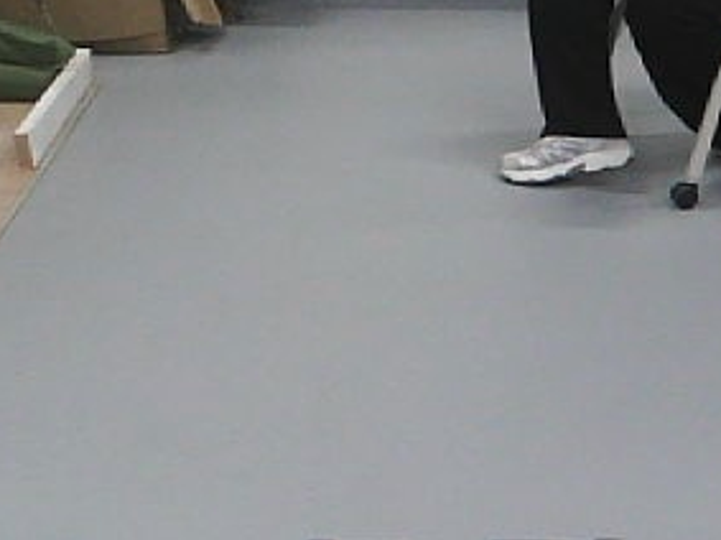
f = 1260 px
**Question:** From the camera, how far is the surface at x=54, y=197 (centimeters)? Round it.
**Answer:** 263 cm, roughly.

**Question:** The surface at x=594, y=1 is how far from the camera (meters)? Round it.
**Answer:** About 2.64 m from the camera.

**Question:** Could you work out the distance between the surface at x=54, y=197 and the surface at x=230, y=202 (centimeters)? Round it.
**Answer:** About 35 cm, straight-line.

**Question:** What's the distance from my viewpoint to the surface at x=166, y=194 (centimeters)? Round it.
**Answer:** It's roughly 264 cm from the lens.

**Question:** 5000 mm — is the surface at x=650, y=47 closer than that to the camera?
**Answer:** yep

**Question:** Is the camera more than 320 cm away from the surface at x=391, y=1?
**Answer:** yep

